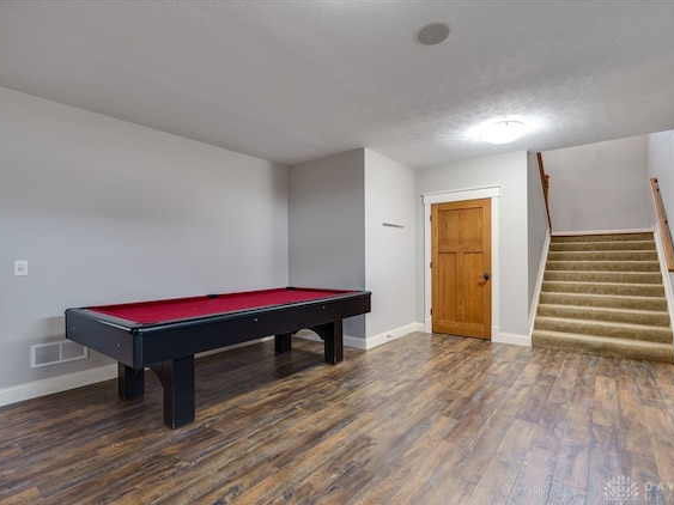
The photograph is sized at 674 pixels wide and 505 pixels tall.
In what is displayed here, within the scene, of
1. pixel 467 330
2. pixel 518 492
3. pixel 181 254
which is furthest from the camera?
pixel 467 330

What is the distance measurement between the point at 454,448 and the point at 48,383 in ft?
10.8

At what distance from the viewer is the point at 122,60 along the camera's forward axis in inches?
96.5

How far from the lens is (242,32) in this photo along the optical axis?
2.12m

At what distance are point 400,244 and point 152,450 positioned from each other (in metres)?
3.75

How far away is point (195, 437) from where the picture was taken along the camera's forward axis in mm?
2294

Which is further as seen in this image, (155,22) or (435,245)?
(435,245)

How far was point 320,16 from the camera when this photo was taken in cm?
195

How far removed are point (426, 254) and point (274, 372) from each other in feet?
9.34

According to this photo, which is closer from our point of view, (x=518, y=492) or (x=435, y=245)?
(x=518, y=492)

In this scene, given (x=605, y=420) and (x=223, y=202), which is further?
(x=223, y=202)

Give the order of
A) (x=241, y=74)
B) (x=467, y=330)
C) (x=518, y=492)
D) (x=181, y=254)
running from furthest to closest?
1. (x=467, y=330)
2. (x=181, y=254)
3. (x=241, y=74)
4. (x=518, y=492)

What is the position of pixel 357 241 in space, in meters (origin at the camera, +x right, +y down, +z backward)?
(0.26, -0.14, -4.39)

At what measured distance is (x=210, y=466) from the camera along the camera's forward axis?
77.8 inches

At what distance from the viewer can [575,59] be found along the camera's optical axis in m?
2.30

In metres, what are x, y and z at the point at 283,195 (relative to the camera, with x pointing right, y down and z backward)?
(-0.78, -0.84, -5.17)

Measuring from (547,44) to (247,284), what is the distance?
395cm

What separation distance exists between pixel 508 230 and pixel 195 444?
13.5 ft

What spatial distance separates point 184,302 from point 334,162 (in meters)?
2.53

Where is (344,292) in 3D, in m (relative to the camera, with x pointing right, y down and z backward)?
(0.09, 0.45, -3.92)

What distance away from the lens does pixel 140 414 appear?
8.67 feet

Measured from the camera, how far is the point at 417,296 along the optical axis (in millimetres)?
5286

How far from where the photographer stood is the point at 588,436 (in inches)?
84.6
